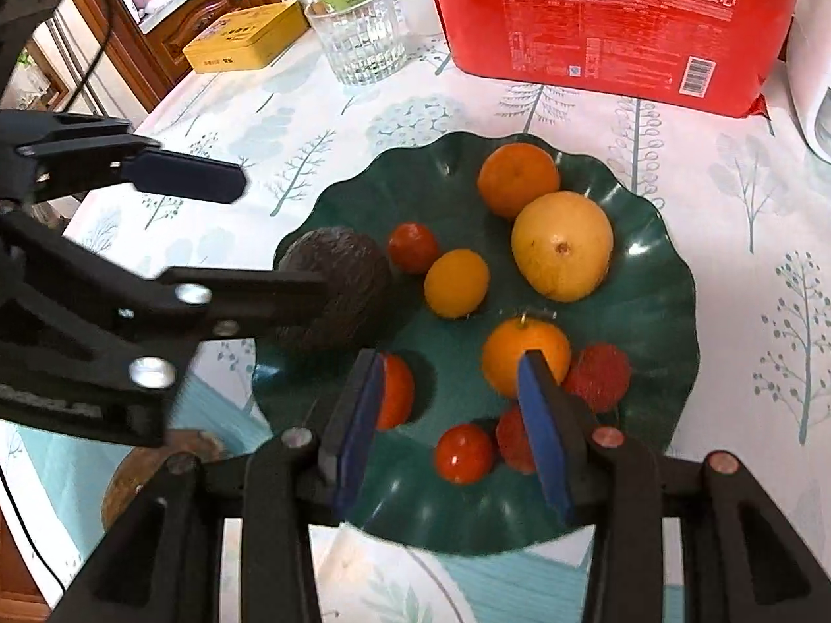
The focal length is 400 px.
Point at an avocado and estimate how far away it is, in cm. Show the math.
Position in the image: (348, 258)
Opposite edges: (331, 349), (334, 227)
Span in pixels = √((334 - 331)² + (349 - 227)²) = 122 px
Physical span ≈ 6.1 cm
Distance = focal length · physical span / span in pixels = 400 · 6.1 / 122 = 20.0 cm
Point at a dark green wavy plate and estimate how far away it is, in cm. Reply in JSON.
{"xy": [640, 308], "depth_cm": 19.5}
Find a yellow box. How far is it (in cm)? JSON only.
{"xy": [245, 37], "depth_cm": 39.9}
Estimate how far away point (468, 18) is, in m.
0.278
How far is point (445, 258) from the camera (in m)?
0.204
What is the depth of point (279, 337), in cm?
19.9
